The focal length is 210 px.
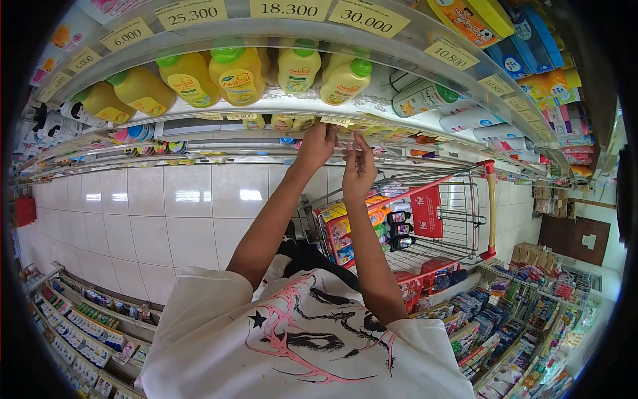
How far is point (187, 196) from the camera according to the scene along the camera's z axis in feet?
4.147

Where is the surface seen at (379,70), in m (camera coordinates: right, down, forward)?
(0.112, -0.244, 0.331)

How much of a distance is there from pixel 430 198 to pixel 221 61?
0.921m

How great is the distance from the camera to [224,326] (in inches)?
7.00

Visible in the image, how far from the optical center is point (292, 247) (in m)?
1.346

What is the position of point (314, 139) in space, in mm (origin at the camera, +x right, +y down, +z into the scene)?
(-15, -112, 396)

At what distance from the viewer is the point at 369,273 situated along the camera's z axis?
1.227 ft

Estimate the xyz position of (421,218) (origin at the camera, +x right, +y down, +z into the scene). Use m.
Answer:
(0.490, 0.112, 0.919)

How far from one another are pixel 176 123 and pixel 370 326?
0.662 metres

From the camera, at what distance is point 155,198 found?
1237mm

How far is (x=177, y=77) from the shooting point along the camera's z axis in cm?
16.2

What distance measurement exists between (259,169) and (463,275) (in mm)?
2239

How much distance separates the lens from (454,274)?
1.650 metres

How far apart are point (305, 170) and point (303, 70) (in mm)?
204

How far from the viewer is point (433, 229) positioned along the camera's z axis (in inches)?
34.26

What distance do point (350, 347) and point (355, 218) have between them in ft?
0.819

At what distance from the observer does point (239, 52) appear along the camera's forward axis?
0.472ft
